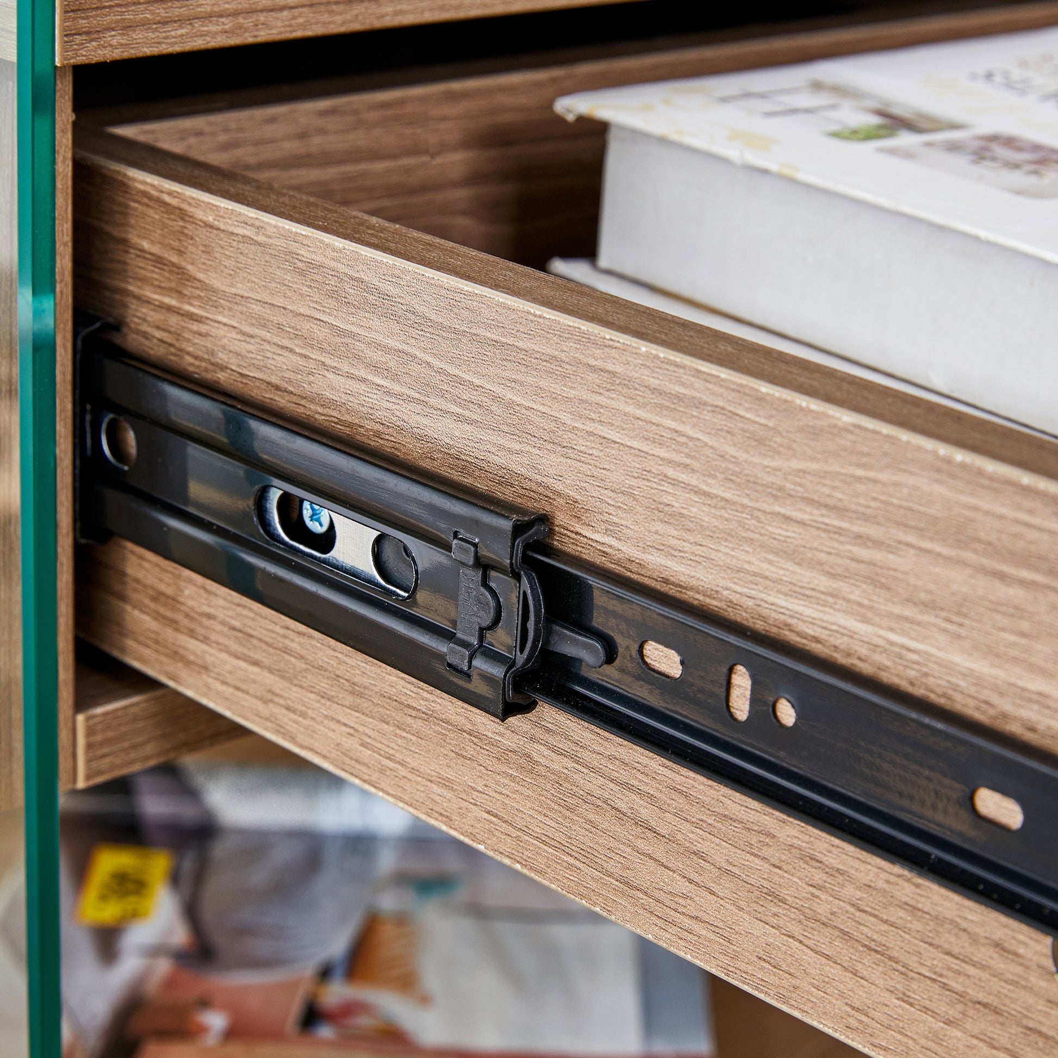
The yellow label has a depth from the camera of 59.9 cm.
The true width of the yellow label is 2.6 cm.
